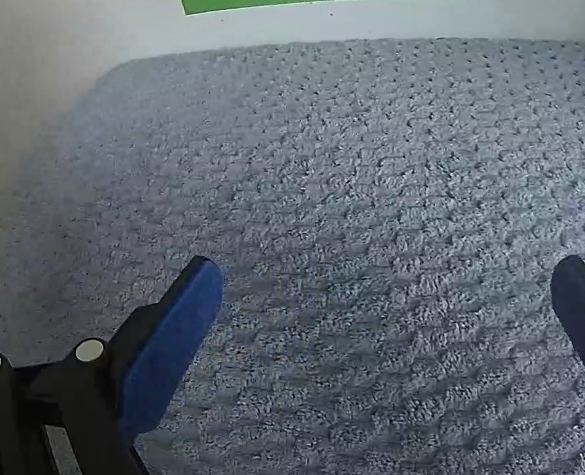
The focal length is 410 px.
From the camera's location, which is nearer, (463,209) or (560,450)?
(560,450)

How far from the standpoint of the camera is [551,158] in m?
0.346

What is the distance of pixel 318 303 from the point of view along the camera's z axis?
32.7 centimetres

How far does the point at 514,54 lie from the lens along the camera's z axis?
463mm

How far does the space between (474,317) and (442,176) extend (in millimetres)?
151

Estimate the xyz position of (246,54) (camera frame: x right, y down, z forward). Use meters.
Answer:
(-0.085, -0.291, 0.625)

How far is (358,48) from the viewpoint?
0.552 meters

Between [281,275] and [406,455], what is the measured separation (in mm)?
177

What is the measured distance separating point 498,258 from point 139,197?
38.4cm

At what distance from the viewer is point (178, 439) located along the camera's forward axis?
28.4 cm

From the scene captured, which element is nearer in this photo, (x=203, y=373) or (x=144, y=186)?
(x=203, y=373)

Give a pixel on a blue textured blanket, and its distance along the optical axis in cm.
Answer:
(419, 164), 38.9 cm

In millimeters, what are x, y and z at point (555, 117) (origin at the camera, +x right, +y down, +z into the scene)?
(290, -126, 377)

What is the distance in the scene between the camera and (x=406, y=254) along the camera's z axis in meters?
0.332

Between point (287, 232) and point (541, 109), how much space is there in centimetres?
31.4

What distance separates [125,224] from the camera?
44.0 centimetres

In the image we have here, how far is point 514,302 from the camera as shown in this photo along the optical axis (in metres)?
0.278

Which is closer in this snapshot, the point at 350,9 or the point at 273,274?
the point at 273,274
